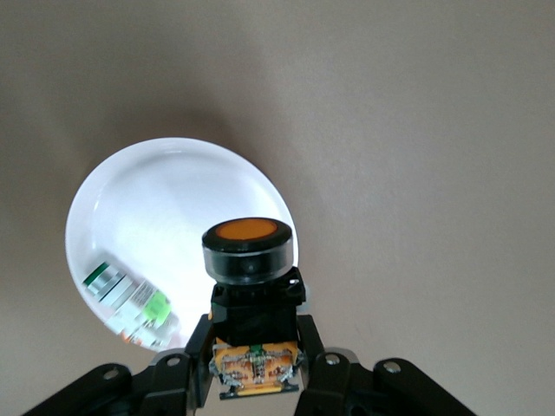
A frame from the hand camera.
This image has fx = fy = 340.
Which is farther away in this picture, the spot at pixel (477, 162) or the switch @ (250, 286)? The spot at pixel (477, 162).
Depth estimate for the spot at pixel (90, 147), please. 0.262 m.
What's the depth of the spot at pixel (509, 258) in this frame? 0.290 m.
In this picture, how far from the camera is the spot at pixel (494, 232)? 0.284 m.
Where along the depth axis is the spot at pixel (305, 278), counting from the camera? 0.292 m.
